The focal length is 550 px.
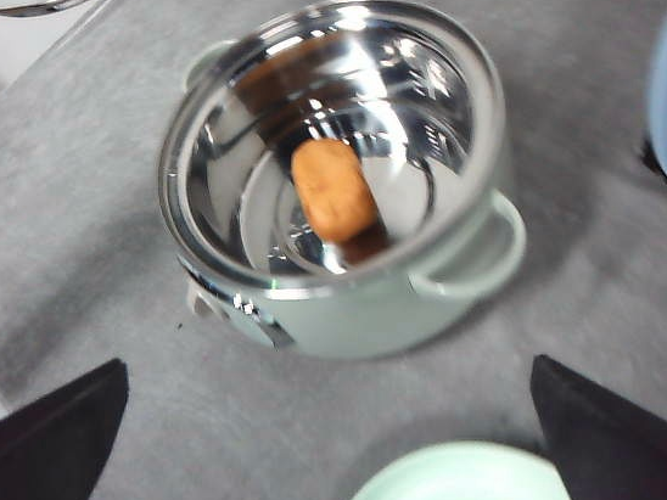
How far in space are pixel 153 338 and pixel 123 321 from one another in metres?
0.041

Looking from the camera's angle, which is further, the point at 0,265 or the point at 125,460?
the point at 0,265

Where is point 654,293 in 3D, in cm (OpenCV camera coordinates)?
(22.1, 3.0, 38.4)

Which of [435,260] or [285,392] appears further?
[285,392]

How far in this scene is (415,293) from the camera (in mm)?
319

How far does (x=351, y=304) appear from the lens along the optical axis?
315mm

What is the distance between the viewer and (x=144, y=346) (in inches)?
19.16

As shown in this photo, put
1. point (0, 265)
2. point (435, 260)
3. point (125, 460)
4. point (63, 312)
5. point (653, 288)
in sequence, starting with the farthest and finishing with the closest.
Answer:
point (0, 265), point (63, 312), point (125, 460), point (653, 288), point (435, 260)

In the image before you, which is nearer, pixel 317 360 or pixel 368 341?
pixel 368 341

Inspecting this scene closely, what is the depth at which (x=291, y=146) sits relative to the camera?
1.522ft

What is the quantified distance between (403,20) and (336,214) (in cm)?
14.5

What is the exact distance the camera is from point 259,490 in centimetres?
40.1

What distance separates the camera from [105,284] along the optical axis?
53.3cm

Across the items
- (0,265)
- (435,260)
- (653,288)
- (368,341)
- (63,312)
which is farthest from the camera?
(0,265)

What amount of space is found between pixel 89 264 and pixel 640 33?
1.819 feet

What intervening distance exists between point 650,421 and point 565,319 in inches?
12.68

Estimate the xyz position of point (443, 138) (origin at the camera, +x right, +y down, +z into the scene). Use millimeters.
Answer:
(82, -83, 409)

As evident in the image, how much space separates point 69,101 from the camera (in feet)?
2.236

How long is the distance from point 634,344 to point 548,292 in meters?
0.064

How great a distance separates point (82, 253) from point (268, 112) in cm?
25.9

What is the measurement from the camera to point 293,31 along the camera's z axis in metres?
0.418

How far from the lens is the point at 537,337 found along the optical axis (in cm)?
39.3

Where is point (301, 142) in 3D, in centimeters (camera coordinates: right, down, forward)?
(-2.7, -9.1, 46.4)
